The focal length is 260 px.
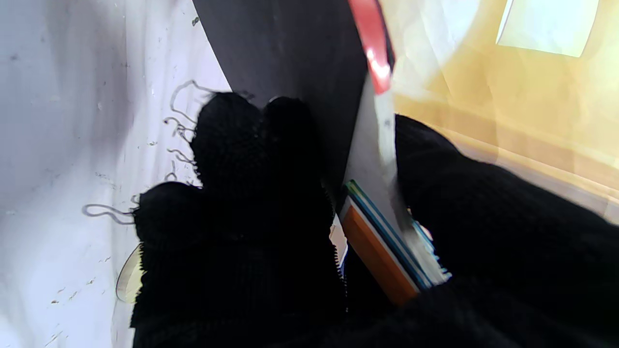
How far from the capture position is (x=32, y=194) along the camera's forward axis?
0.167 meters

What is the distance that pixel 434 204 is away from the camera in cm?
7.0

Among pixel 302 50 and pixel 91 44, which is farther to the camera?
pixel 91 44

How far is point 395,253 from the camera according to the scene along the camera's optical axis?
0.083 m

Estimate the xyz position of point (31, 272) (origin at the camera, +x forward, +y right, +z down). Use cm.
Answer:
(18.5, -19.7, 7.1)

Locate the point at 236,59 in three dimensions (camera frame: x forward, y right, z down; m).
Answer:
(0.147, -0.040, -0.064)

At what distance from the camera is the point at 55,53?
5.95 inches

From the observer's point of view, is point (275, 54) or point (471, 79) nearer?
point (275, 54)

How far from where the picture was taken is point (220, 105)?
7.8cm

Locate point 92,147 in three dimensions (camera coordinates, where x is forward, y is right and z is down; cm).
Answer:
(19.7, -16.2, -2.0)

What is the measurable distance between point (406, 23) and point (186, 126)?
50.6 cm

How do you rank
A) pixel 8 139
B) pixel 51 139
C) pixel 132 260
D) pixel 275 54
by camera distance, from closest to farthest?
pixel 275 54
pixel 8 139
pixel 51 139
pixel 132 260

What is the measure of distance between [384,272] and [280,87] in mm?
82

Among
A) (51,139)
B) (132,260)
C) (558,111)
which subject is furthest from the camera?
(558,111)

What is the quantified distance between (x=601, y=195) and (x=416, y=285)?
25.92 inches

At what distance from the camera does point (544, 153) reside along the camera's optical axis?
50.4 cm

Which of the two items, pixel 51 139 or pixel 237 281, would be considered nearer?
pixel 237 281

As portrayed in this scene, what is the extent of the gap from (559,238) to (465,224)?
0.017 meters

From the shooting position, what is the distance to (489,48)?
21.12 inches

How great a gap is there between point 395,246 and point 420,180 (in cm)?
2.3

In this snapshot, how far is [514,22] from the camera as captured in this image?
53.4cm

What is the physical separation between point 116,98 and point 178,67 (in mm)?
73

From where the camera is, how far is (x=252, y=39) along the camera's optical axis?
0.118 m
